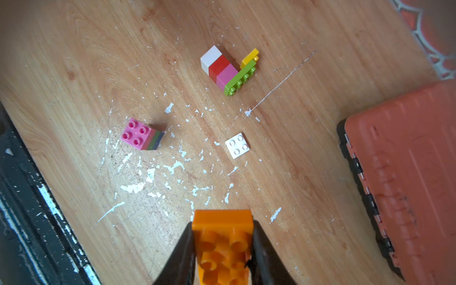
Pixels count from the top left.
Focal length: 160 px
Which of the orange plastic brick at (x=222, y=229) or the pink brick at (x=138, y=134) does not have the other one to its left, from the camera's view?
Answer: The pink brick
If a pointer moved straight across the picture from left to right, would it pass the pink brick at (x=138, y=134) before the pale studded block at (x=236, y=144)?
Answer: Yes
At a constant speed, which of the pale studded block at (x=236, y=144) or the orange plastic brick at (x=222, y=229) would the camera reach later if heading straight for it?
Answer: The pale studded block
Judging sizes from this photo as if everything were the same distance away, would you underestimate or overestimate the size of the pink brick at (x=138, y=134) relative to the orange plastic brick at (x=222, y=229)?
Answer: Underestimate
